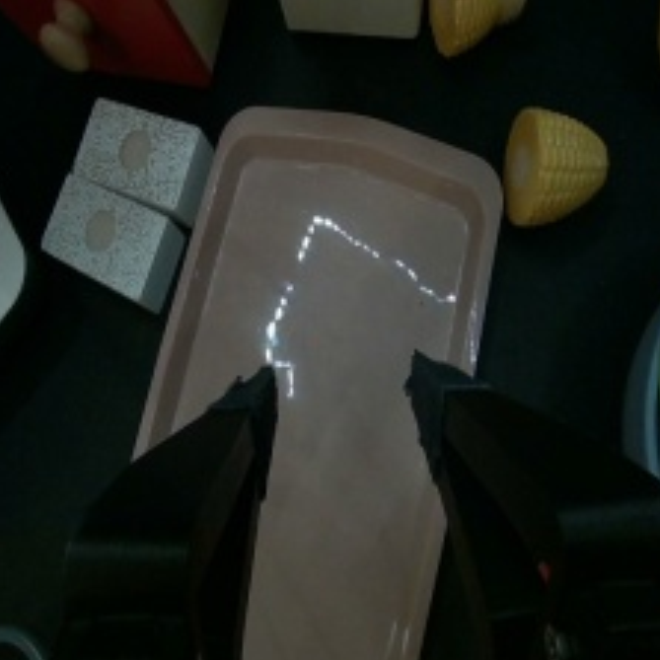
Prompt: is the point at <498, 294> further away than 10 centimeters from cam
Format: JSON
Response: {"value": true}

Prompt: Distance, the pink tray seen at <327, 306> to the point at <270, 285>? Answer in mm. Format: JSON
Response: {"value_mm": 31}

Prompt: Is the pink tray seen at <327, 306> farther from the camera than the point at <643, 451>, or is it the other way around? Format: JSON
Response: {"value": "pink tray seen at <327, 306>"}

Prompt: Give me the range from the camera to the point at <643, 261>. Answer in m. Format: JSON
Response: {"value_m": 0.203}

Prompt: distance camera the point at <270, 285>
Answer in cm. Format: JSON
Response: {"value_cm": 23.7}

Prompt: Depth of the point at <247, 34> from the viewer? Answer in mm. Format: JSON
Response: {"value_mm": 273}

